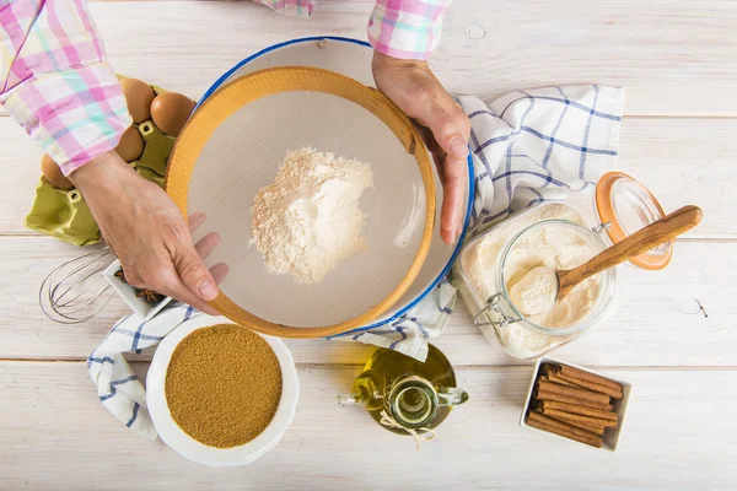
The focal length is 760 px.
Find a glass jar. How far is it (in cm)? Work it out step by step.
Position in the image: (503, 238)
Edges: (473, 314), (655, 199)
Size in the image = √((655 - 473)² + (314 - 199)²) = 215 px
Actual size ≈ 19.9 cm
Distance = focal length · actual size / size in the image = 760 · 19.9 / 215 = 70.3 cm
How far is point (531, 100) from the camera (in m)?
0.771
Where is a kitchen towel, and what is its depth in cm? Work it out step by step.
Position in the image: (504, 184)
Edges: (106, 405), (622, 111)
Size in the image = √((622 - 106)² + (405 - 111)²) = 594 px
Actual size ≈ 60.3 cm
Distance = focal length · actual size / size in the image = 760 · 60.3 / 594 = 77.2 cm
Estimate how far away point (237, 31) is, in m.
0.813
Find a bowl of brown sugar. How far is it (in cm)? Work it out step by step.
Position in the image: (221, 392)
Edges: (151, 363), (291, 420)
Size in the image = √((291 - 151)² + (420 - 363)²) = 151 px
Actual size ≈ 15.2 cm
Distance = focal length · actual size / size in the image = 760 · 15.2 / 151 = 76.5 cm
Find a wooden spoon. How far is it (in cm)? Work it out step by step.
Position in the image: (630, 247)
Edges: (515, 303), (701, 212)
Size in the image = √((701 - 515)² + (303 - 212)²) = 207 px
Actual size ≈ 17.6 cm
Distance = focal length · actual size / size in the image = 760 · 17.6 / 207 = 64.6 cm
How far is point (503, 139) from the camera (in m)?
0.753
